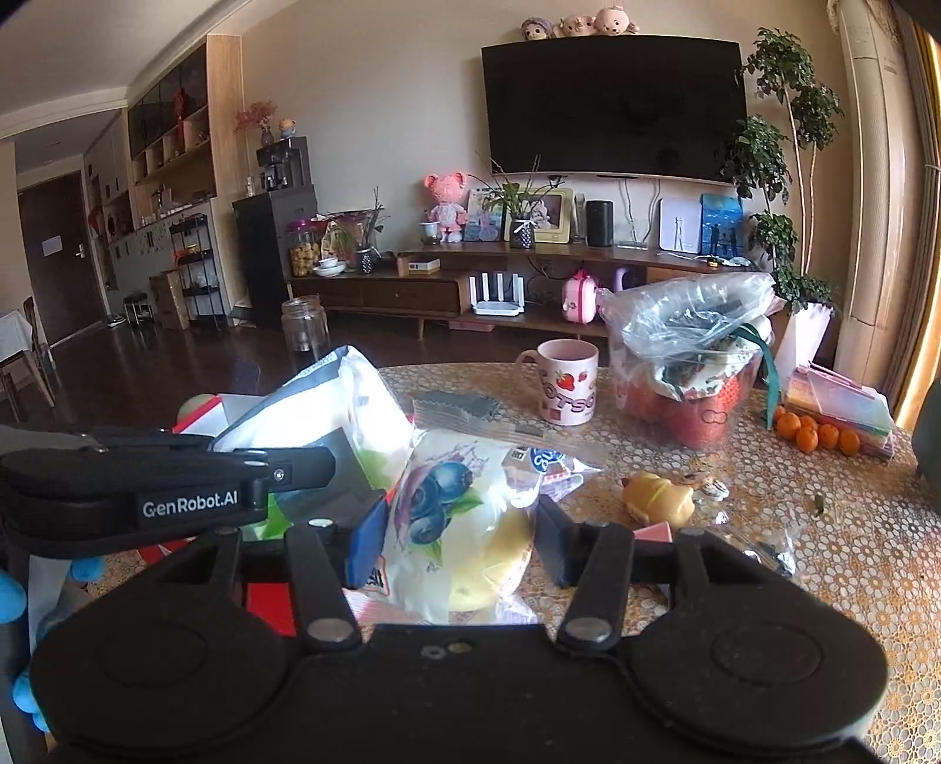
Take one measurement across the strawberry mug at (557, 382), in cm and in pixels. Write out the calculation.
Physical size ≈ 11.6 cm
Edge pixels: (557, 339), (557, 424)
Size in pixels = 424 - 339 = 85 px
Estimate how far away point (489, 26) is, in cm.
152.6
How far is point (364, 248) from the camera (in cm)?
220.1
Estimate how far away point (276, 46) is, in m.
1.995
